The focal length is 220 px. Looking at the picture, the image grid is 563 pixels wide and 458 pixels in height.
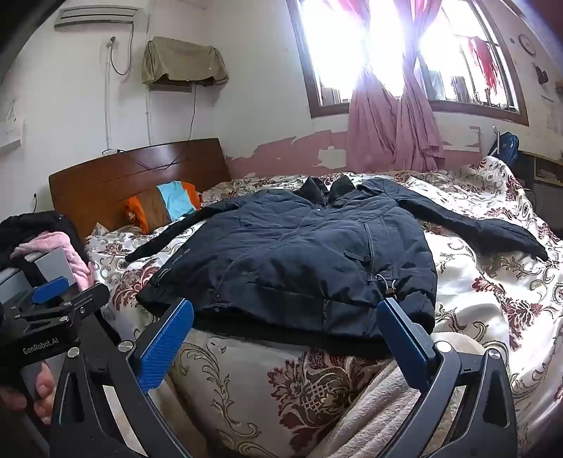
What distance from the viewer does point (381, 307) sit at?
0.10m

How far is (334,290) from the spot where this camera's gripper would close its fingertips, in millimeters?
114

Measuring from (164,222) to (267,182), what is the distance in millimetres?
723

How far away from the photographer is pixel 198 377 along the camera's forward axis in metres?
0.24

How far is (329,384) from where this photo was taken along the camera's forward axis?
0.595ft

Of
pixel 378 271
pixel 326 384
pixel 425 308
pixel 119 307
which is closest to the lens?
pixel 425 308

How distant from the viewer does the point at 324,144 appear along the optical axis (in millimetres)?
1465

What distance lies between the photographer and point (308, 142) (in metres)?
1.51

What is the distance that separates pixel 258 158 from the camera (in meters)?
1.75

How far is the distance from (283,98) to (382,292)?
1684 mm

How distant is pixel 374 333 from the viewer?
0.18 m

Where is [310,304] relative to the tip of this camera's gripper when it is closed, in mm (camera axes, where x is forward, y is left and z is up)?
(93, -27, -34)

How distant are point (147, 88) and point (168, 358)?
1830mm

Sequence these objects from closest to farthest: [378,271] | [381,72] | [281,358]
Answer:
[281,358]
[378,271]
[381,72]

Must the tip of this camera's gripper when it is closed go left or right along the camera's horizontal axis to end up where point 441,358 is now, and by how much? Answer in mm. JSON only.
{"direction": "right", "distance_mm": 56}

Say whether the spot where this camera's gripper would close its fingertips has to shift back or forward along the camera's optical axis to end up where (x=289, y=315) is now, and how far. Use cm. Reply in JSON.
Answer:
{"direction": "forward", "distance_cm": 9.1}

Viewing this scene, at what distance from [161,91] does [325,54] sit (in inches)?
51.21

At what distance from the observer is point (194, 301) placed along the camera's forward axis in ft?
0.95

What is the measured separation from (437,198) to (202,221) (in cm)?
78.5

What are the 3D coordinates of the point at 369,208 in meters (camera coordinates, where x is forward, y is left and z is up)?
(0.516, -0.218, 0.076)

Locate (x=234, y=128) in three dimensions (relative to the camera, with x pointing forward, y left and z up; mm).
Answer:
(1723, 435, 979)

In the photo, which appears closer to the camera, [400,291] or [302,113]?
[400,291]

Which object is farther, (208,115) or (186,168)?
(208,115)

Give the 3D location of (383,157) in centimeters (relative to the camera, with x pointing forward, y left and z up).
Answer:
(125.8, -65.9, 53.4)

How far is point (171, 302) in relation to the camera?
0.31 metres

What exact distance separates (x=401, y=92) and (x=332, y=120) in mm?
563

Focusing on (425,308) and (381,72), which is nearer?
(425,308)
